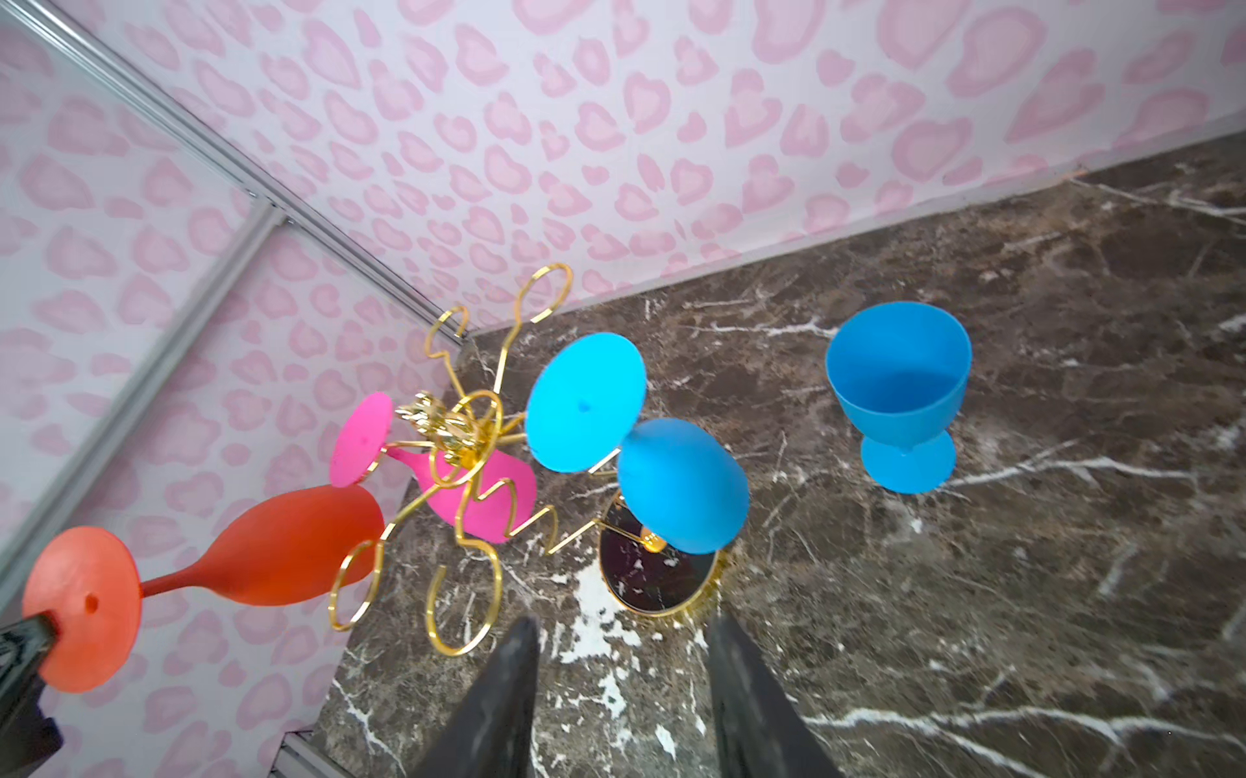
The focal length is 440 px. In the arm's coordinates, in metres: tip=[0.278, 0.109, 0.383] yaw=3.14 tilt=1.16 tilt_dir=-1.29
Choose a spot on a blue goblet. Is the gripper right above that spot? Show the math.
Blue goblet: at (902, 352)
Spot straight below the gripper: (863, 693)
Gap right in the picture ≈ 0.107 m
Gap up in the picture ≈ 0.204 m
Picture right, in the arm's axes = (cos(yaw), sin(yaw)) = (cos(3.14), sin(3.14)) = (-1.000, 0.002)
Picture up, in the arm's axes = (-sin(yaw), cos(yaw)) = (-0.002, -1.000)
Move = gap right × picture right + gap up × picture up = 0.107 × (-1.000, 0.002) + 0.204 × (-0.002, -1.000) = (-0.107, -0.204) m
Target = tip + move = (0.278, 0.109) + (-0.107, -0.204) = (0.171, -0.095) m
Length of the move = √((-0.107)² + (-0.204)²) = 0.230 m
Lined up (within 0.02 m)? 0.230 ≥ 0.02, so no
